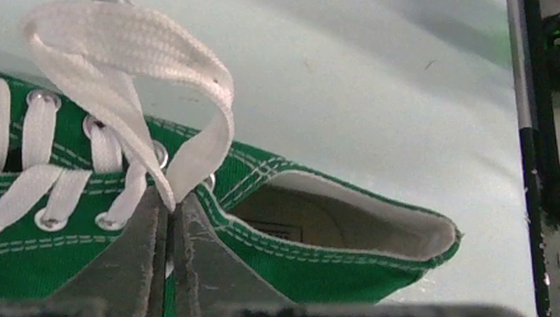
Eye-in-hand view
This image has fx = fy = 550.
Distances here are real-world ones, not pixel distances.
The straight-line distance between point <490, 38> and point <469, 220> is 5.5 inches.
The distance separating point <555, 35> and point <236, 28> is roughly 9.9 inches.
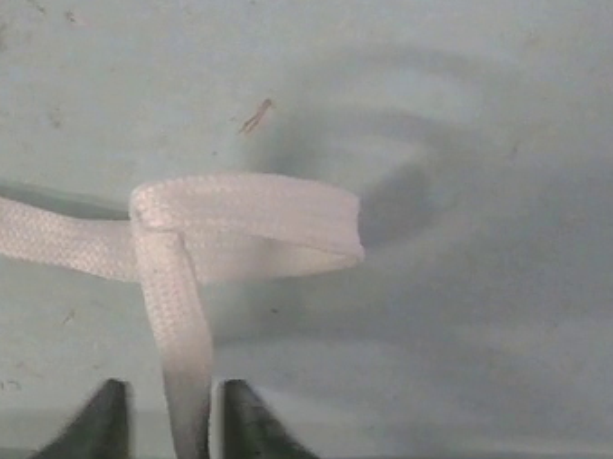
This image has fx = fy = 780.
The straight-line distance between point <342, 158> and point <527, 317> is 2.2 inches.
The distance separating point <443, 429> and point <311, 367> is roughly 1.4 inches.
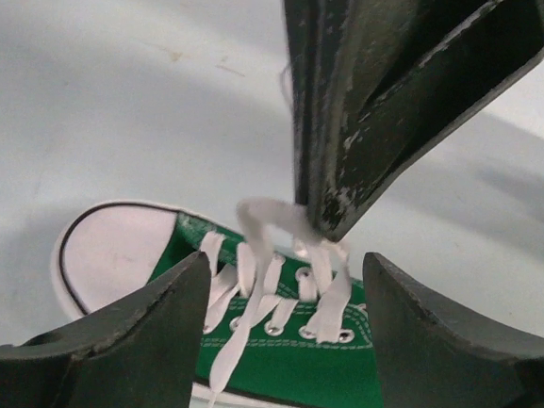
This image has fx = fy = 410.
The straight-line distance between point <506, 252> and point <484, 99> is 9.8 inches.
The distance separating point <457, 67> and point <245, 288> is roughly 5.4 inches.
